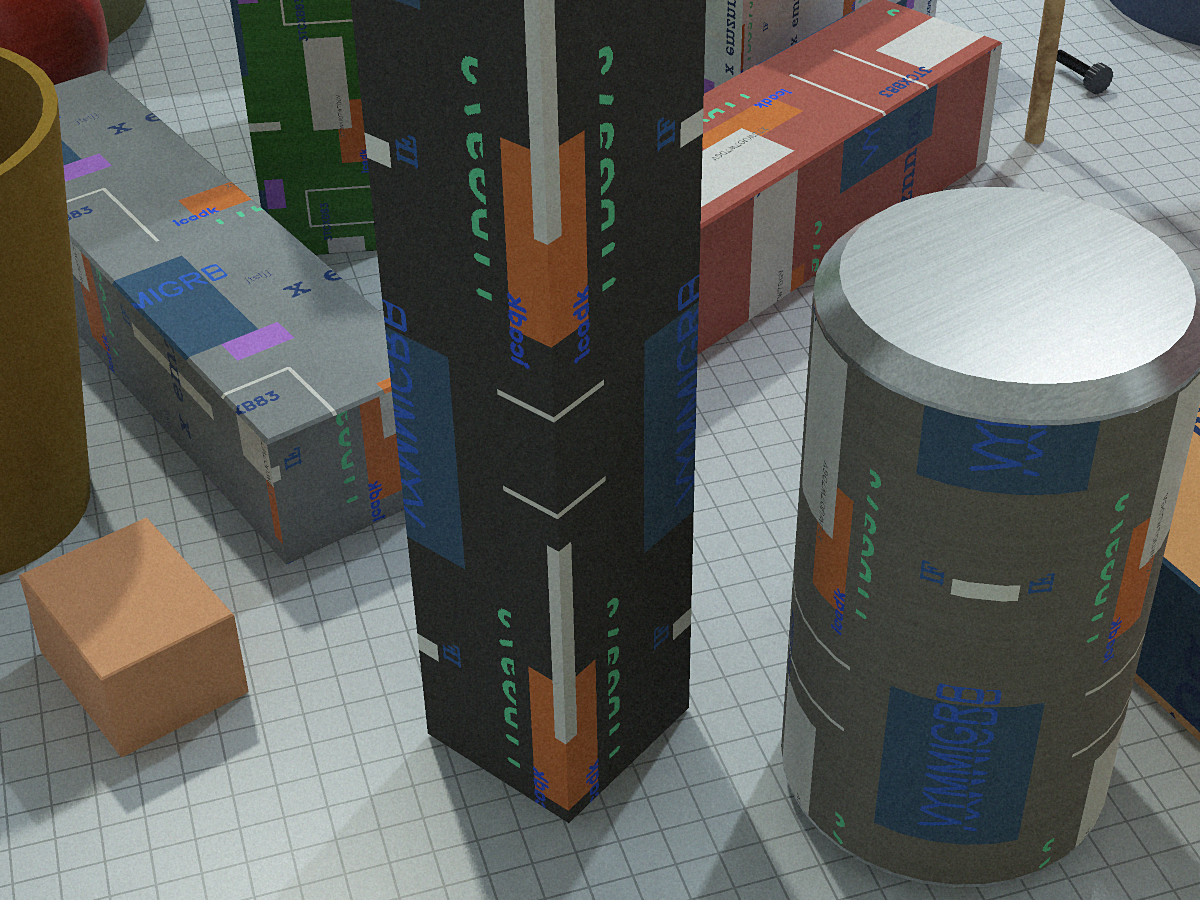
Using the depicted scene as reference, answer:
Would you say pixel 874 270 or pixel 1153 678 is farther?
pixel 1153 678

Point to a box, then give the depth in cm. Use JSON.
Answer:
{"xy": [226, 327], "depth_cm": 44.8}

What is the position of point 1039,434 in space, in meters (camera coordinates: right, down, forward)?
(0.068, -0.002, 0.289)

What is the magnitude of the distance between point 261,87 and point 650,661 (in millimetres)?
215

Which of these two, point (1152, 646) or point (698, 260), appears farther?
point (1152, 646)

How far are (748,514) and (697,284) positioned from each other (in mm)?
128

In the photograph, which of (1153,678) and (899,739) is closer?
(899,739)

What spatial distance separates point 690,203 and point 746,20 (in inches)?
9.94

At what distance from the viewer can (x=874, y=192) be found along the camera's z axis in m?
0.53

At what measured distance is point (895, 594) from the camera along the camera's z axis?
12.54 inches

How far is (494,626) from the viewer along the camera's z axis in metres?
0.36

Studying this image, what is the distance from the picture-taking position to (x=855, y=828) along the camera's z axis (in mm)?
360

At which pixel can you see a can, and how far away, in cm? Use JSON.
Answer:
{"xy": [981, 524], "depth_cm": 30.2}

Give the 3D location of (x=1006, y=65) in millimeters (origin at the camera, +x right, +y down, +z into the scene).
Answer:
(136, -128, 625)

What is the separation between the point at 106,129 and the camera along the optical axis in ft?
1.72

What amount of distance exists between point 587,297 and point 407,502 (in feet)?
0.23

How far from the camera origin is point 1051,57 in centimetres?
56.6

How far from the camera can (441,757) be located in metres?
0.39

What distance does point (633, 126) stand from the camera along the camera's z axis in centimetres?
29.5
